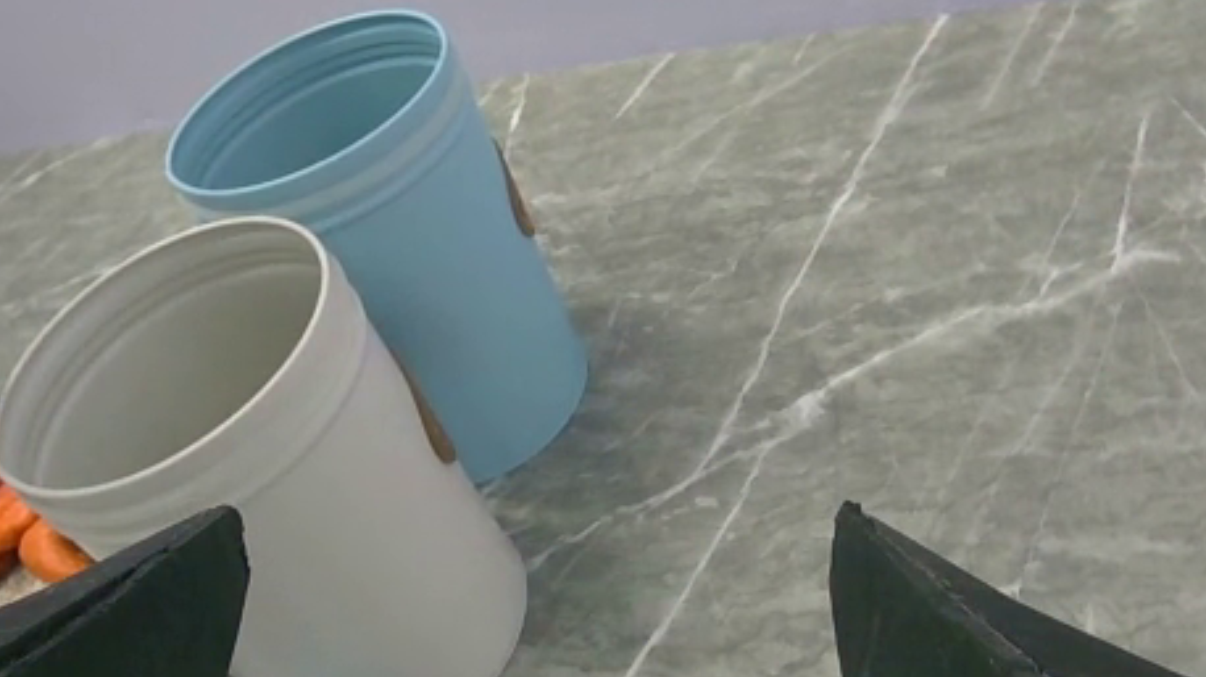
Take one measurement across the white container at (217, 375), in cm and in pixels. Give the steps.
Actual size ~ 18.2 cm
Opposite edges: (87, 291), (496, 674)
Size in pixels = sqrt((496 - 87)**2 + (674 - 291)**2) = 560 px
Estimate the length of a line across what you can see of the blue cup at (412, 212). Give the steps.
Actual size ~ 17.9 cm
Opposite edges: (258, 58), (582, 382)
Size in pixels = sqrt((582 - 258)**2 + (382 - 58)**2) = 458 px
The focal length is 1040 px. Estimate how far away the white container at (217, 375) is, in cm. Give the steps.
Distance = focal length * actual size / size in pixels = 1040 * 18.2 / 560 = 33.8 cm
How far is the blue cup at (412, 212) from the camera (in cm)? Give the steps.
Distance = focal length * actual size / size in pixels = 1040 * 17.9 / 458 = 40.6 cm
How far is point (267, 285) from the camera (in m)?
0.333
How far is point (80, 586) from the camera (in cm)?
11.0
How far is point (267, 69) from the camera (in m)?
0.390
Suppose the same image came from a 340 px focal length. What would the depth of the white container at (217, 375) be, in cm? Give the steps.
Distance = focal length * actual size / size in pixels = 340 * 18.2 / 560 = 11.1 cm
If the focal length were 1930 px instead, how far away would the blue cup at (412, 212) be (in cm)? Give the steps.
Distance = focal length * actual size / size in pixels = 1930 * 17.9 / 458 = 75.4 cm
